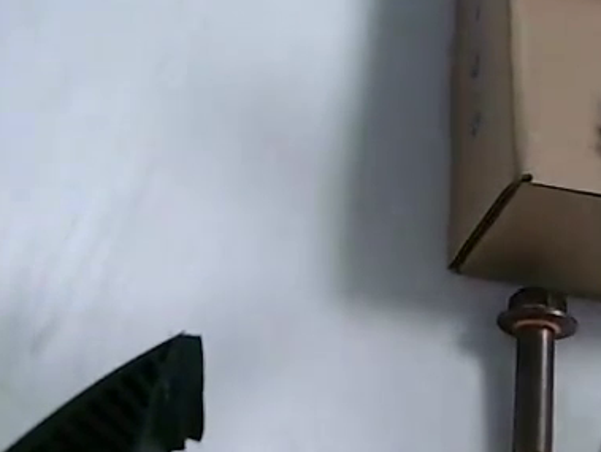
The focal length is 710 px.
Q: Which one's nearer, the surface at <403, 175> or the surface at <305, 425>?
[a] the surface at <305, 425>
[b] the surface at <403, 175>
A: a
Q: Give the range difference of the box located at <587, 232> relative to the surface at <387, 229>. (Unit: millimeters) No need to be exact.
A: -33mm.
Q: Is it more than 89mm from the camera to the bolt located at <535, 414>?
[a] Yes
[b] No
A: a
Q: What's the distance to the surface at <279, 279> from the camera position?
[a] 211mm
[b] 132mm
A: a
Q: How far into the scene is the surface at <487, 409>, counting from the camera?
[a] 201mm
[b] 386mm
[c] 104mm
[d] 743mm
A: a
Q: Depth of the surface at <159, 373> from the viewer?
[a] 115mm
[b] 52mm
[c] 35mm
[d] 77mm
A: a
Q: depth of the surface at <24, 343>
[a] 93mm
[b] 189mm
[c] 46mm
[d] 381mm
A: b
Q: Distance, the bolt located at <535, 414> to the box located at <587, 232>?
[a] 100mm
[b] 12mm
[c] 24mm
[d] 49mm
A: d
